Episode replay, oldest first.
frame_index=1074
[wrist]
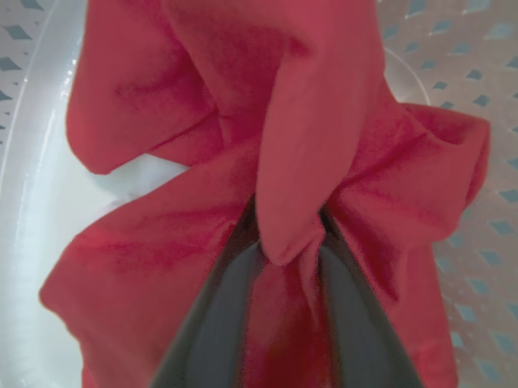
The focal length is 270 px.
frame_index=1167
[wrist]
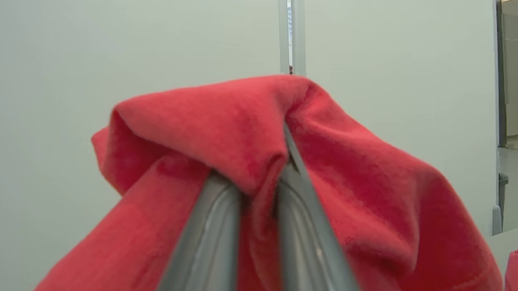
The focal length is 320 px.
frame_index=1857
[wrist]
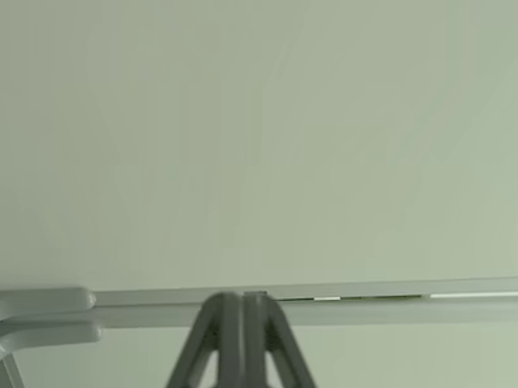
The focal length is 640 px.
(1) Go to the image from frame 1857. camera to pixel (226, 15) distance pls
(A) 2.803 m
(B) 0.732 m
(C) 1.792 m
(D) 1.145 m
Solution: B
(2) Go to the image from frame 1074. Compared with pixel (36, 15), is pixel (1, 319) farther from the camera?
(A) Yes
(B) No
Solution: A
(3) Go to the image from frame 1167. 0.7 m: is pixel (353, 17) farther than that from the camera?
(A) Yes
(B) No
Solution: A
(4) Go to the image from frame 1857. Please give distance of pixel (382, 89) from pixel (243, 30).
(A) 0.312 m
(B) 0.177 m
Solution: B
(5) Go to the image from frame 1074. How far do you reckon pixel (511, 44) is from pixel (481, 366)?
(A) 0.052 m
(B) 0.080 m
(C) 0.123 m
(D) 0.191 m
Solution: C
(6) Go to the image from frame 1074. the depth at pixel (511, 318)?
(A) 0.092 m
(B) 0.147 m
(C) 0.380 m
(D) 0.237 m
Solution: A
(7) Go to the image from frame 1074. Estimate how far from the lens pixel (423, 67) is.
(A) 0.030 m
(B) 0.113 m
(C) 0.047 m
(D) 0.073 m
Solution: B
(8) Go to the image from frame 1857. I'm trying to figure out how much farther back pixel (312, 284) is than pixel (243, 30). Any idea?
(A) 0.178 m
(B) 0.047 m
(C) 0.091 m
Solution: A
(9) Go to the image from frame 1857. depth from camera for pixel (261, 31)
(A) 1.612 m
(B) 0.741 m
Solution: B
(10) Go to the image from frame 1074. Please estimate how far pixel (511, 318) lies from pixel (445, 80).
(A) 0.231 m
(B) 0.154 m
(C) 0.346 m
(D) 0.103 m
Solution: D
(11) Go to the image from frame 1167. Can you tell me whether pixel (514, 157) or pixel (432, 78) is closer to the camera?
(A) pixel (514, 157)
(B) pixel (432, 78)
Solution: B
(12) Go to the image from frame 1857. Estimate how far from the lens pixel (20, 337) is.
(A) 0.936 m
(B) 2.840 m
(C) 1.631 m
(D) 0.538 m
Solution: A
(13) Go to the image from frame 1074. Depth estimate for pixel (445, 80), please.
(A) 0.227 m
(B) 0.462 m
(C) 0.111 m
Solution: C
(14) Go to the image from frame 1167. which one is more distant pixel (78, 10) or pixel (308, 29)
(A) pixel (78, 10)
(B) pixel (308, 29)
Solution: B
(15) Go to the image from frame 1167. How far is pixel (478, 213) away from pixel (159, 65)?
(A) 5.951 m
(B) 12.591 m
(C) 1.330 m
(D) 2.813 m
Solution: C
